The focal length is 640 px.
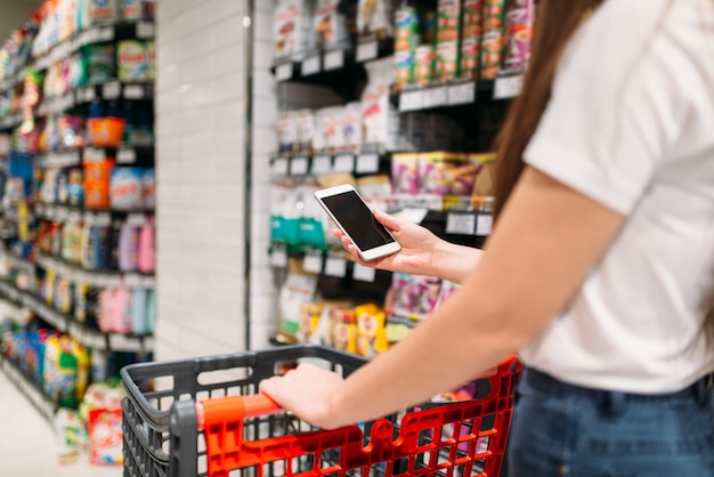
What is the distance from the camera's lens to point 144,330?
352cm

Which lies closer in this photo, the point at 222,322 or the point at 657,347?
the point at 657,347

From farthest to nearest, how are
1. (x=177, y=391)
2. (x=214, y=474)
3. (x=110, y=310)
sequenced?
1. (x=110, y=310)
2. (x=177, y=391)
3. (x=214, y=474)

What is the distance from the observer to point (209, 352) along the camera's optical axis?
3016mm

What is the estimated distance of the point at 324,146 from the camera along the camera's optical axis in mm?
2457

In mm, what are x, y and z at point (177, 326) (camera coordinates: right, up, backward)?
(-908, -447, -3244)

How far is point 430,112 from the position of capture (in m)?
2.28

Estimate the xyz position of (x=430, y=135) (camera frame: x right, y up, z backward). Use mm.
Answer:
(261, 367, -2281)

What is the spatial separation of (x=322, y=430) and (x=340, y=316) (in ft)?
4.96

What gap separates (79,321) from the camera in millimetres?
3646

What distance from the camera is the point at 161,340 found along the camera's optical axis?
3.40 meters

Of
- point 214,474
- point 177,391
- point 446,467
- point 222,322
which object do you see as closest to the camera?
point 214,474

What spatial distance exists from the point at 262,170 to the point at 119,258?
1219 millimetres

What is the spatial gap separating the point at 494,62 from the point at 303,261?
3.76ft

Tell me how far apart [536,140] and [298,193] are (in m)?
2.03

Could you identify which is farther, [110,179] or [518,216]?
[110,179]

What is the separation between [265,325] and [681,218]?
7.68ft

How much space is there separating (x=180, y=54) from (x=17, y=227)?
290 cm

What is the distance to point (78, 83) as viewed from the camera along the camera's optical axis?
3.58 meters

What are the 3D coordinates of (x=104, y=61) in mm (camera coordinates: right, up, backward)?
(-1384, 971, -3516)

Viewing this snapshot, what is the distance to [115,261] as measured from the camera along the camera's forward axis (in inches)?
137

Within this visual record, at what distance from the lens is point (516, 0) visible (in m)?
1.81

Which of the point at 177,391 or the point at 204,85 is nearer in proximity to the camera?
the point at 177,391
